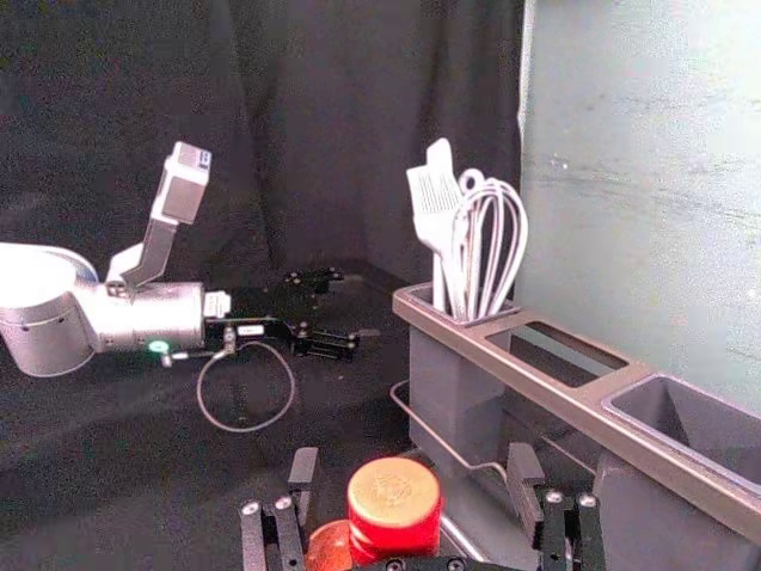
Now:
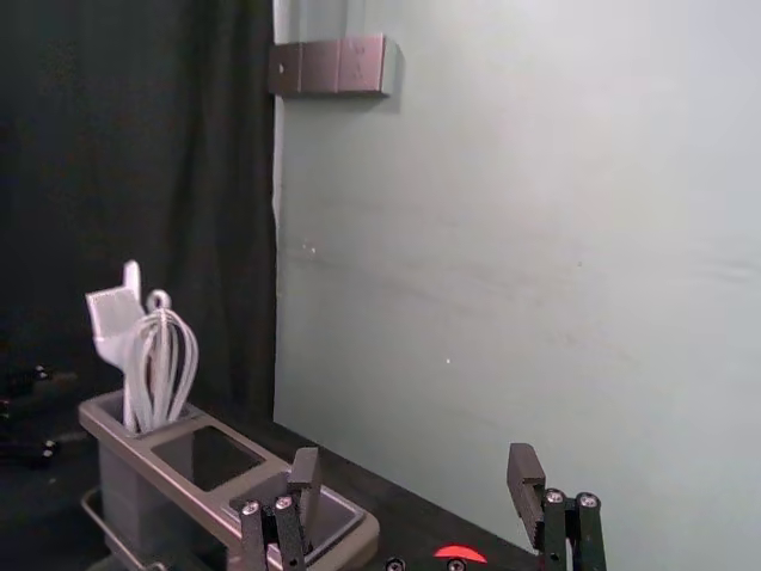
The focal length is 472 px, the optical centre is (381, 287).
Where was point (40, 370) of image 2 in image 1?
[332, 271]
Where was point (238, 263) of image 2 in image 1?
hidden
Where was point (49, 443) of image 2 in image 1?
[351, 336]
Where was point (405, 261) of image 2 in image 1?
[695, 166]
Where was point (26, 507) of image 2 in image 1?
[325, 395]
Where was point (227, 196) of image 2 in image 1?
[470, 111]
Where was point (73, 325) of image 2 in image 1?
[331, 247]
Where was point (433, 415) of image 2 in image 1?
[721, 358]
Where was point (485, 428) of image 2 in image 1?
out of view
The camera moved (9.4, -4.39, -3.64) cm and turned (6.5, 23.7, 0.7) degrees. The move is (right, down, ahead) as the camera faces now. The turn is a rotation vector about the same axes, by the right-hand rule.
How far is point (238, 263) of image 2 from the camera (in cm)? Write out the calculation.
In image 1: hidden, so can't triangulate
Depth ~ 96.6 cm
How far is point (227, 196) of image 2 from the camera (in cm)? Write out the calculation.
In image 1: (470, 111)
Lens distortion: small
Corrected for the turn = (470, 111) rotated by (-6.5, -23.7, -0.7) degrees = (270, 169)
Parallax in x = 270 - 227 = 43 px
Pixels from centre = 270 - 381 = -111 px
Depth = (focal length * move right - pixels from centre * move ahead) / parallax = (472 * 9.4 - (-111) * (-3.64)) / 43 = (4436.8 - 404.04) / 43 = 4032.76 / 43 = 93.8 cm
